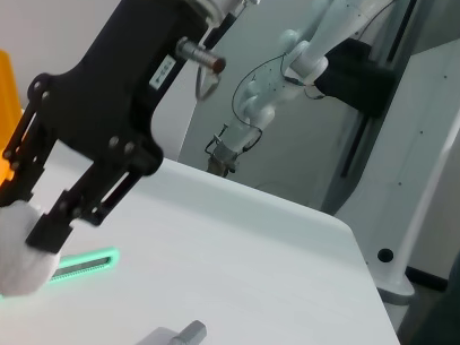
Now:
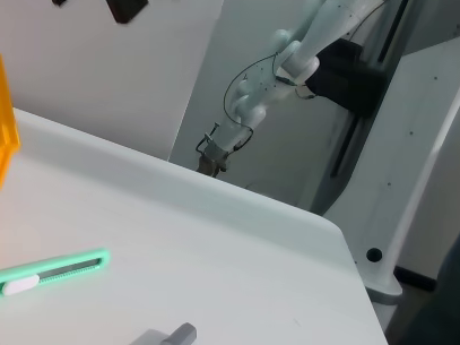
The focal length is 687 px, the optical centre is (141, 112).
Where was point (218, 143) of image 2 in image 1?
[227, 144]
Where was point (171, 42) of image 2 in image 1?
hidden
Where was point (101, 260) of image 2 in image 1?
[110, 259]
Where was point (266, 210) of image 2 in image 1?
[275, 210]
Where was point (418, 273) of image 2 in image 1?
[429, 273]
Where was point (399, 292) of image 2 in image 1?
[411, 292]
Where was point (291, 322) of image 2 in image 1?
[301, 321]
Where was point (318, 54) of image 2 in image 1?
[326, 54]
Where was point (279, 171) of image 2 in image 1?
[289, 171]
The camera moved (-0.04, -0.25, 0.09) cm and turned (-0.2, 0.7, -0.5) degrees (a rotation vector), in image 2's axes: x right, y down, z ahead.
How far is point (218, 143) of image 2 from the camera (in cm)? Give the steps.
Same point in image 1: (227, 144)
Lens distortion: small
Corrected for the turn = (227, 144) rotated by (0.2, -0.7, 0.5) degrees = (218, 142)
Shift in y = 142 - 143 = -1 px, too small to triangulate
Depth ≈ 198.2 cm
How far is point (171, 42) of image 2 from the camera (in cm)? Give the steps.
Same point in image 1: hidden, so can't triangulate
Depth ≈ 81.6 cm
